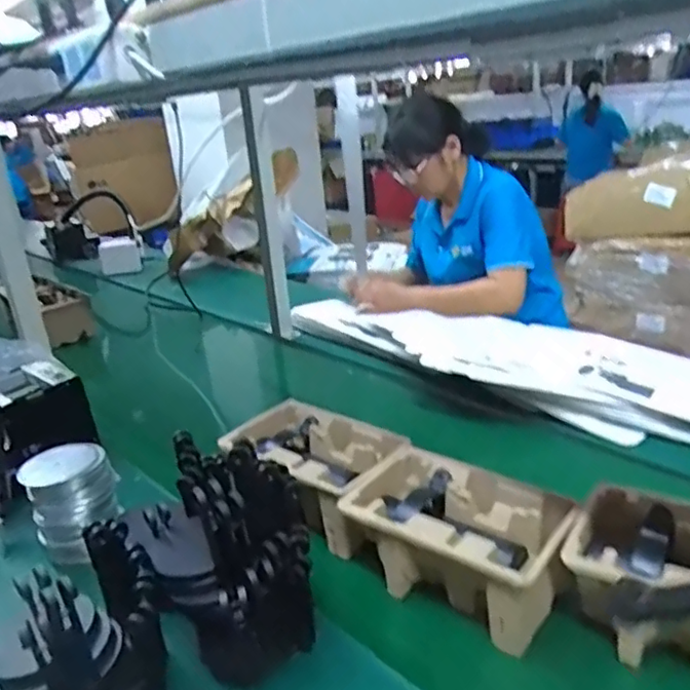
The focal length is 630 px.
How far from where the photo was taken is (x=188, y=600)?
578 millimetres

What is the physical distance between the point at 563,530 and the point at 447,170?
3.735 ft

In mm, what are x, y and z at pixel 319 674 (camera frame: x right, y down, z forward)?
(-25, 323, 618)

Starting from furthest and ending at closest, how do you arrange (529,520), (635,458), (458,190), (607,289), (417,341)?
(607,289), (458,190), (417,341), (635,458), (529,520)

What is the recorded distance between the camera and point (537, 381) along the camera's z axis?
1.026 m

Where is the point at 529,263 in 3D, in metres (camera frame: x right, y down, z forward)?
(0.443, -0.196, 1.510)

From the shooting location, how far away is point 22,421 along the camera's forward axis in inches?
37.48

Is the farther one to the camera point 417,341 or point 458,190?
point 458,190

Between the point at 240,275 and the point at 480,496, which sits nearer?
the point at 480,496

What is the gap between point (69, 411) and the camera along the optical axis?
995mm

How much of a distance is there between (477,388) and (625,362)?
288mm

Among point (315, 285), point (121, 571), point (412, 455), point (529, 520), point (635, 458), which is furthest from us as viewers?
point (315, 285)

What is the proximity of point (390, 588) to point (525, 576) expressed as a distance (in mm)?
176

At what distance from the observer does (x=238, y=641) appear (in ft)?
2.004

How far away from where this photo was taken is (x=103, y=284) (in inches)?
98.10

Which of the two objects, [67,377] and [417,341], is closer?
[67,377]

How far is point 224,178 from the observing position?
8.452 ft

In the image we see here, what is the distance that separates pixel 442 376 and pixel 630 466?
33.4 centimetres

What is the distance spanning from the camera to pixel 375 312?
150.2 cm

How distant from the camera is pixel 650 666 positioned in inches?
23.42

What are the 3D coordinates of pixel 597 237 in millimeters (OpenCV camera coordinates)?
(832, -354, 2075)

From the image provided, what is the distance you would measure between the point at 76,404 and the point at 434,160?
1.015 meters

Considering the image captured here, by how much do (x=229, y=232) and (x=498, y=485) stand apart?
5.828 ft
